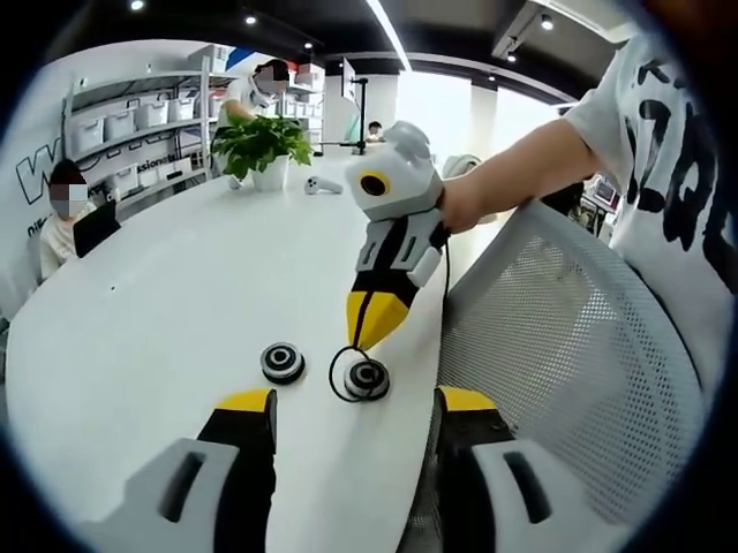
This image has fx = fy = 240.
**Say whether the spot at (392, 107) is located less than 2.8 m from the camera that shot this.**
No.

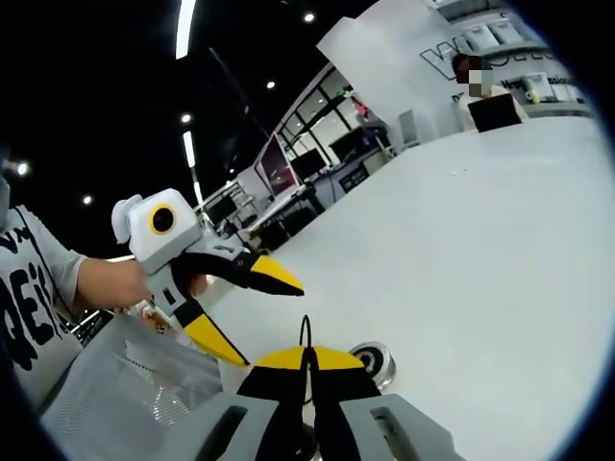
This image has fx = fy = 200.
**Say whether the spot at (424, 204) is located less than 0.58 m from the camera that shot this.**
Yes.

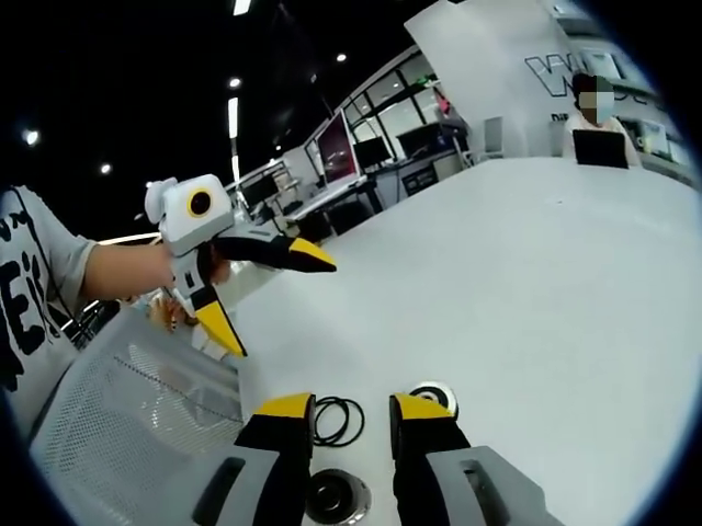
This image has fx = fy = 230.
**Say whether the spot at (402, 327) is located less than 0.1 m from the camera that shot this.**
No.

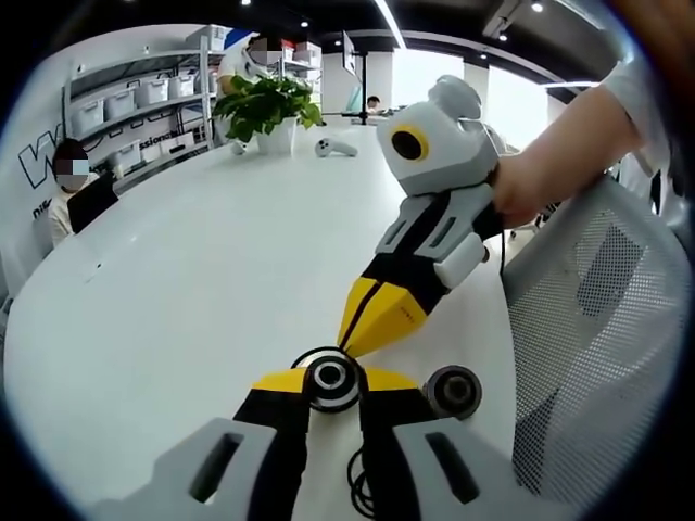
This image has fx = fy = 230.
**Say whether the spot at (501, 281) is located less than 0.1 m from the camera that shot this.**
No.

